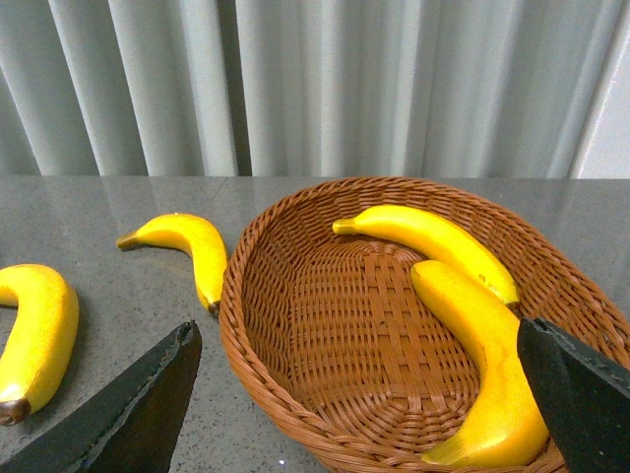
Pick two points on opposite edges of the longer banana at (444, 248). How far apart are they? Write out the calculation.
True span: about 15.9 cm
Edge pixels: (360, 213), (511, 276)
Span in the image = sqrt((511 - 360)^2 + (276 - 213)^2) = 164 px
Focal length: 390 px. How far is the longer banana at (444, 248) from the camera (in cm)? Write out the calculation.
Depth = focal length * true span / span in the image = 390 * 15.9 / 164 = 37.8 cm
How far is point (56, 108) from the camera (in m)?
0.610
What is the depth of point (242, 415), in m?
0.257
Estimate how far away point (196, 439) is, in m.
0.242
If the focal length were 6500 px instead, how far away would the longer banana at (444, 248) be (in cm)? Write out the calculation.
Depth = focal length * true span / span in the image = 6500 * 15.9 / 164 = 630.2 cm
